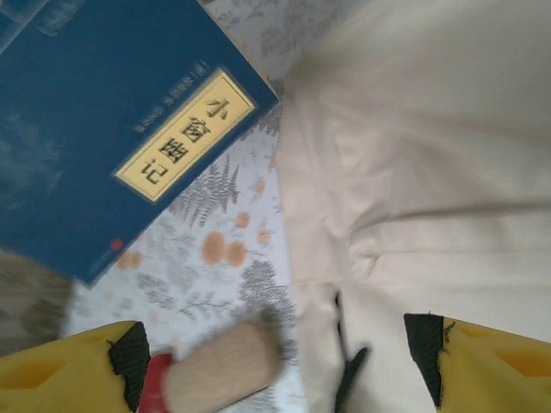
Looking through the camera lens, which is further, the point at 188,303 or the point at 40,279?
the point at 40,279

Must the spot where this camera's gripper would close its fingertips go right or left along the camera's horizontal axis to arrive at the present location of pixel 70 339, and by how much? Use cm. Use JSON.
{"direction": "left", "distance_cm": 5.0}

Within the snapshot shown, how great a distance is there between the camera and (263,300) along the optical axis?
1.140 ft

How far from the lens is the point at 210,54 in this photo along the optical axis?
182 mm

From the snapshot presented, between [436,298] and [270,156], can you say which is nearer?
[436,298]

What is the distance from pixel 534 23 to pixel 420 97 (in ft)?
0.211

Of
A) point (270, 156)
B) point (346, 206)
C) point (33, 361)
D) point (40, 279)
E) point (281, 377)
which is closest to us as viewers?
point (33, 361)

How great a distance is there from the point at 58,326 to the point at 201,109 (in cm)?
69.1

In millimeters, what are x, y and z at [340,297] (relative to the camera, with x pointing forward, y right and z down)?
(264, 49, 72)

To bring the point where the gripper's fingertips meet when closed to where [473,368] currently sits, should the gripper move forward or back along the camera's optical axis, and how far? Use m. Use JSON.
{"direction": "back", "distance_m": 0.025}

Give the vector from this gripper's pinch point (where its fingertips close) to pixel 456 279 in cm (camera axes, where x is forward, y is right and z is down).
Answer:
(9.8, 10.1, 0.6)

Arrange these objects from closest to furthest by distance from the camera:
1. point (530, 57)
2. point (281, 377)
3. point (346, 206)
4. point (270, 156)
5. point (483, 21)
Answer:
point (530, 57) → point (483, 21) → point (346, 206) → point (281, 377) → point (270, 156)

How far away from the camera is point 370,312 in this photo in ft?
0.773

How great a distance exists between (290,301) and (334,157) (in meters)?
0.146

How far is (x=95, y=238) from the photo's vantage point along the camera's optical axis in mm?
219

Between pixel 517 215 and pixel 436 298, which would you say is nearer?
pixel 517 215

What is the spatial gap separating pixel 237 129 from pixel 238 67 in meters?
0.038

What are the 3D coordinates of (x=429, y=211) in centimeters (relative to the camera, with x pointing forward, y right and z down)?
(20.2, 9.1, 0.3)

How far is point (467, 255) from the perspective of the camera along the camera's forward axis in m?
0.185

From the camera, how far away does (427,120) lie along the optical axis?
214 millimetres

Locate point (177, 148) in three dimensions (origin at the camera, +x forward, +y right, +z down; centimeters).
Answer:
(20.7, -6.2, -3.6)

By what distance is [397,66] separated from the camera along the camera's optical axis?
24.7cm

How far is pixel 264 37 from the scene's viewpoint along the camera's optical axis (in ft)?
1.429

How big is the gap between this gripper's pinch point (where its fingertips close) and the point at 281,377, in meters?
0.255

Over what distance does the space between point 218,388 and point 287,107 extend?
274 mm

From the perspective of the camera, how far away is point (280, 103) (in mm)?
389

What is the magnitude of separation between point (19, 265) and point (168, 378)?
44.9cm
